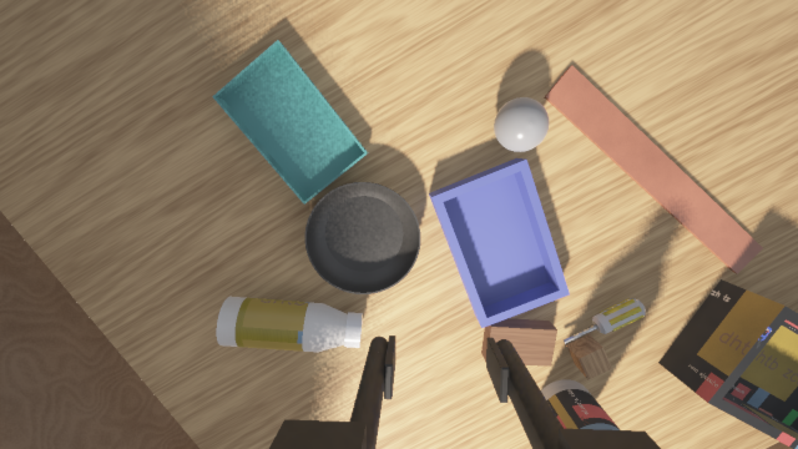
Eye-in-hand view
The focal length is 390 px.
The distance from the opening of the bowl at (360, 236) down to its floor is 20 millimeters.
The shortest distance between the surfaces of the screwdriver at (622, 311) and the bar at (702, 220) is 79 millimeters.
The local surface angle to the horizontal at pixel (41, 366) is 90°.
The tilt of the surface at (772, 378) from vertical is 90°.
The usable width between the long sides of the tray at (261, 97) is 65 millimeters.
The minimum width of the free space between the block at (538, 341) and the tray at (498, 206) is 4 millimeters.
